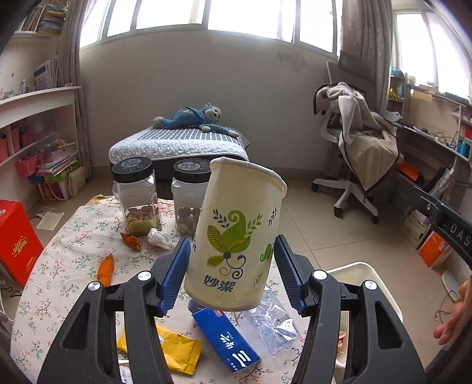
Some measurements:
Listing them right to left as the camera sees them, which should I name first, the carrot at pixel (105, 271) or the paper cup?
The paper cup
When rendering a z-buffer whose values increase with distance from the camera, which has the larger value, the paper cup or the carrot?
The carrot
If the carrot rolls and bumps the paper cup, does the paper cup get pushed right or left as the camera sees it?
Right
